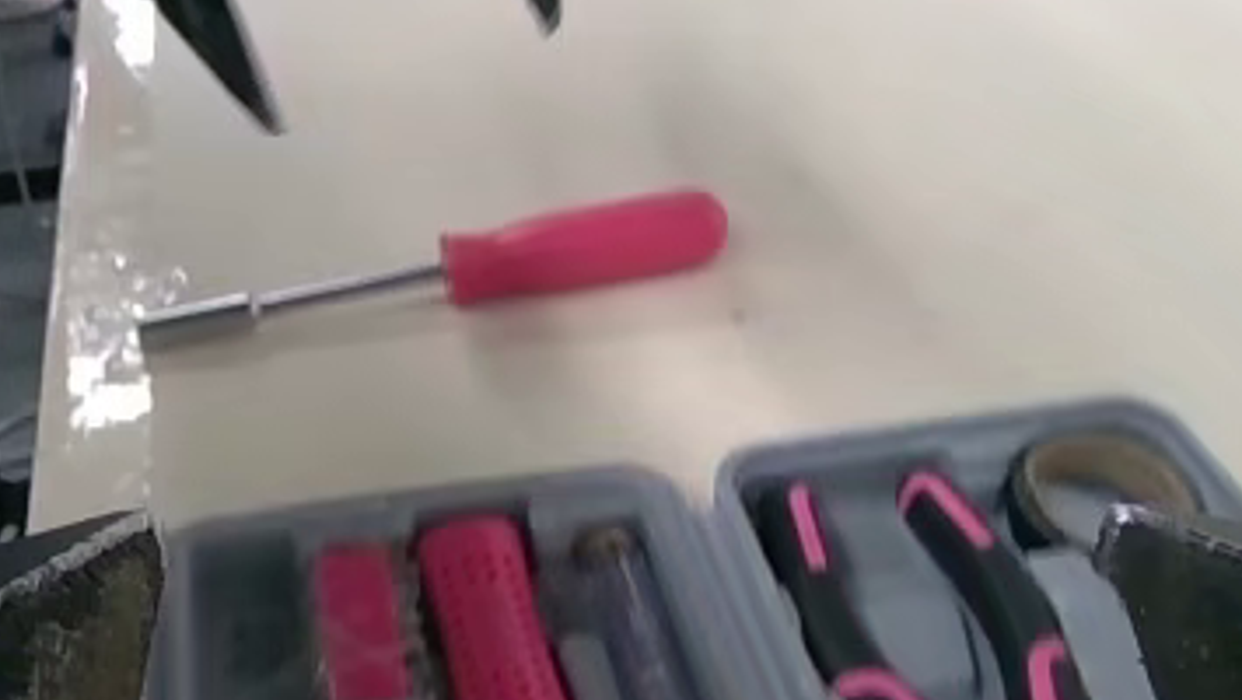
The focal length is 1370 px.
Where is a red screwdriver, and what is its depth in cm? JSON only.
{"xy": [648, 236], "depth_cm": 40.4}
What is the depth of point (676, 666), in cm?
28.6
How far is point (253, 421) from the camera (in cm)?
36.8
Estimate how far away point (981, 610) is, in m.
0.29
